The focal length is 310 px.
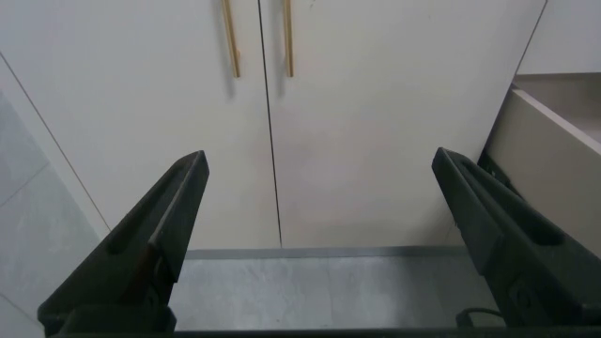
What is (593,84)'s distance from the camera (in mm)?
534

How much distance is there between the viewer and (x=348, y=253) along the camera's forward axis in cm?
83.0

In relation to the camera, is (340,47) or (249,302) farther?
(249,302)

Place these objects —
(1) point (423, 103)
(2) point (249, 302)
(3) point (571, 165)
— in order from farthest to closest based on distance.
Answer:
(2) point (249, 302) → (1) point (423, 103) → (3) point (571, 165)

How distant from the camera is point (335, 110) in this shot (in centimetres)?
49.5

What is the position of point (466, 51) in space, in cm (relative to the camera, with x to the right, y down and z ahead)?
(24.3, -17.4, 43.5)

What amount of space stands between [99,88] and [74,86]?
3.6cm

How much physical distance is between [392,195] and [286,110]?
11.31 inches

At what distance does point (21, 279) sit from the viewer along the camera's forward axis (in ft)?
1.691

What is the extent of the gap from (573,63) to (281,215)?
0.555m

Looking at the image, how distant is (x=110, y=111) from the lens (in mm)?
494

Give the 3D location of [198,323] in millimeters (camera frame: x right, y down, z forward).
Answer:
(-234, 359, 725)

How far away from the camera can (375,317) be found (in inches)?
28.14

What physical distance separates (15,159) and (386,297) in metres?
0.794

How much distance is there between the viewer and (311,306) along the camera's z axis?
74.3 centimetres

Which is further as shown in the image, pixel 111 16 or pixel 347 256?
pixel 347 256

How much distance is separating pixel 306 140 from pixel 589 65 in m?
0.441

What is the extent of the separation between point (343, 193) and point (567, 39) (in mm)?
417

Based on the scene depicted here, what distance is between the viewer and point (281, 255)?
836 millimetres

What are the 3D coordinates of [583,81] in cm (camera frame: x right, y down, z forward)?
(49.7, -15.8, 52.3)

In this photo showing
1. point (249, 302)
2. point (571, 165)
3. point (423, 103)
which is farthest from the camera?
point (249, 302)

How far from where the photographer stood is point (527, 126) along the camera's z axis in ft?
1.527
